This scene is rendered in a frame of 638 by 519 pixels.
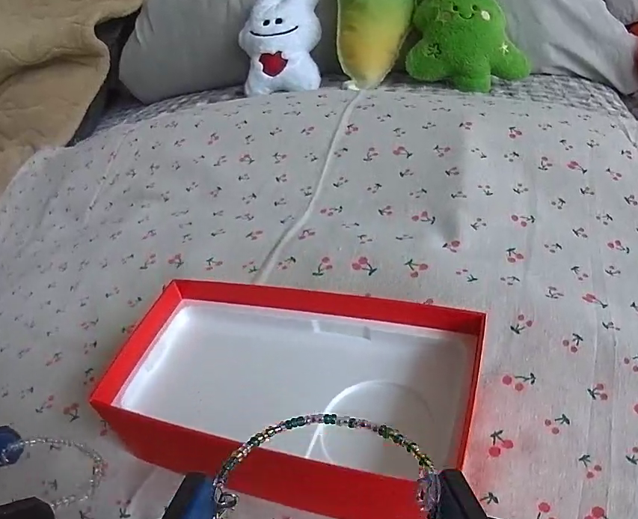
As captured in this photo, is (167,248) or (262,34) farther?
(262,34)

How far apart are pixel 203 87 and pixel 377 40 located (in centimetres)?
34.3

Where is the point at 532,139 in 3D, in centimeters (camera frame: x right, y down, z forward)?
(18.9, -11.7, 37.9)

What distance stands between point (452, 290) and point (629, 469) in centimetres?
14.9

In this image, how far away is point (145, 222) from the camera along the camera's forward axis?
0.430m

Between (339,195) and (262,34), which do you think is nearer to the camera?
(339,195)

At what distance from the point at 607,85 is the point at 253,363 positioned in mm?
718

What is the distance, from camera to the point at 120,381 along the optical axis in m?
0.217

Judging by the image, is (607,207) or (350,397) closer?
(350,397)

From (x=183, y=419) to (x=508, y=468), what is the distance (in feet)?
0.523

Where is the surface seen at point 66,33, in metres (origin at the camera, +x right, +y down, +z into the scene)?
(-0.442, -0.435, 0.674)

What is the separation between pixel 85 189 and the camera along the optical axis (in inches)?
21.11

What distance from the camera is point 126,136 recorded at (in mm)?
553

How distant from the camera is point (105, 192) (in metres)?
0.512

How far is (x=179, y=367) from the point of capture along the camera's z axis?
233 mm

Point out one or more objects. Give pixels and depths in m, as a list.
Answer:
- box (159,442): 0.197 m

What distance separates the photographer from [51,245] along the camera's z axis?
486 mm

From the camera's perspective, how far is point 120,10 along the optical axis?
29.29 inches
